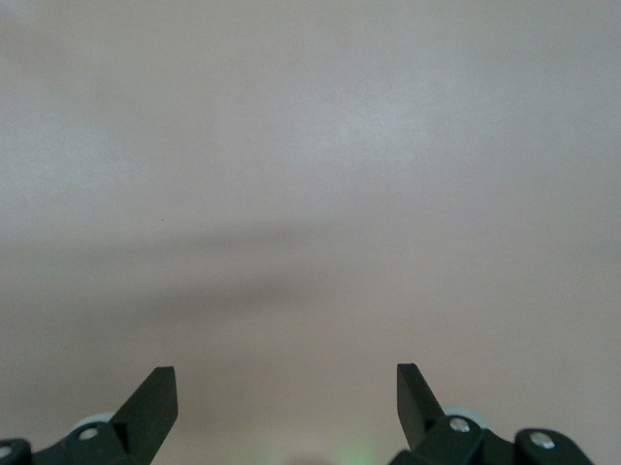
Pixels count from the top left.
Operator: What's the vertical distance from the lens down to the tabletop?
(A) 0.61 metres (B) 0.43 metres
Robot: (A)
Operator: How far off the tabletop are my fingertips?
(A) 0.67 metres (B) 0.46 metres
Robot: (B)
